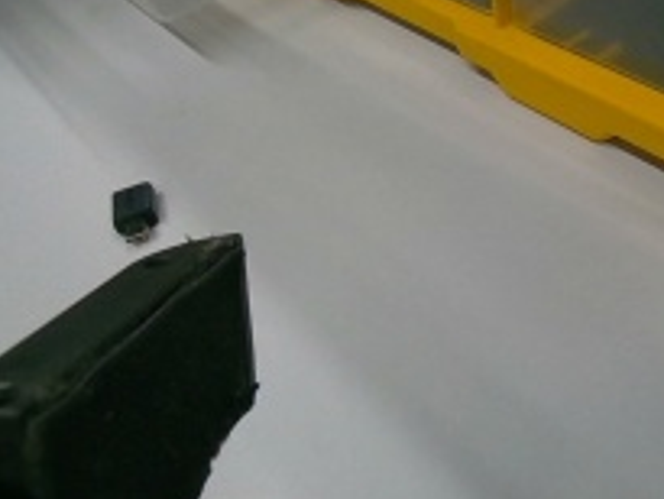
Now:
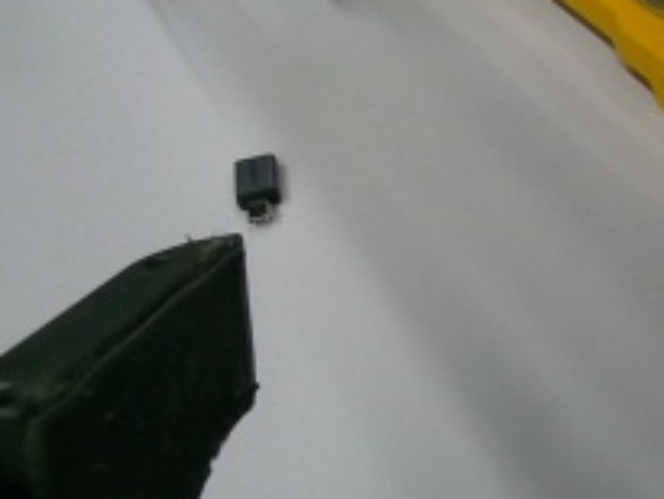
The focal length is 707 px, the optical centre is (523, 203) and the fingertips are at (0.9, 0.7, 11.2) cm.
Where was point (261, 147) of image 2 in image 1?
[138, 177]
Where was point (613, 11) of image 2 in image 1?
[449, 17]
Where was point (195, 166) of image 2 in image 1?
[75, 208]
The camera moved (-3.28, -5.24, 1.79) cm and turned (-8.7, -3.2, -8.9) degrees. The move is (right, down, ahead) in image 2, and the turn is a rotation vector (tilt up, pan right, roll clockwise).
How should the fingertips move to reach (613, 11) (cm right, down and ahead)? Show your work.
Match in image 1: (449, 17)
Lens distortion: small
Corrected for the turn = (449, 17) rotated by (8.7, 3.2, 8.9) degrees = (525, -109)
Disparity in y = -109 - 11 = -120 px
Pixels from centre = -109 - 203 = -312 px
Depth = (focal length * move down - pixels from centre * move ahead) / disparity = (707 * (-5.24) - (-312) * 1.79) / (-120) = (-3704.68 - (-558.48)) / (-120) = -3146.2 / (-120) = 26.2 cm
Right of the camera = (x - centre x) * depth / focal length = (613 - 523) * 26.2 / 707 = 3.3 cm
Down from the camera = (y - centre y) * depth / focal length = (11 - 203) * 26.2 / 707 = -7.1 cm
Offset = (right, down, depth) - fingertips = (3.3, -7.1, 26.2) - (0.9, 0.7, 11.2) = (2.4, -7.8, 15.0) cm
Would closing now pinch that exact spot? no
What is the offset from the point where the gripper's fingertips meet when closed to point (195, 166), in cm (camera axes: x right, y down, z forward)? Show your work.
Match in image 1: (75, 208)
Lens distortion: small
Corrected for the turn = (75, 208) rotated by (8.7, 3.2, 8.9) degrees = (134, 36)
Disparity in y = 36 - 166 = -130 px
Pixels from centre = 36 - 203 = -167 px
Depth = (focal length * move down - pixels from centre * move ahead) / disparity = (707 * (-5.24) - (-167) * 1.79) / (-130) = (-3704.68 - (-298.93)) / (-130) = -3405.75 / (-130) = 26.2 cm
Right of the camera = (x - centre x) * depth / focal length = (195 - 523) * 26.2 / 707 = -12.2 cm
Down from the camera = (y - centre y) * depth / focal length = (166 - 203) * 26.2 / 707 = -1.4 cm
Offset = (right, down, depth) - fingertips = (-12.2, -1.4, 26.2) - (0.9, 0.7, 11.2) = (-13.1, -2.1, 15.0) cm
Would closing now pinch that exact spot? no
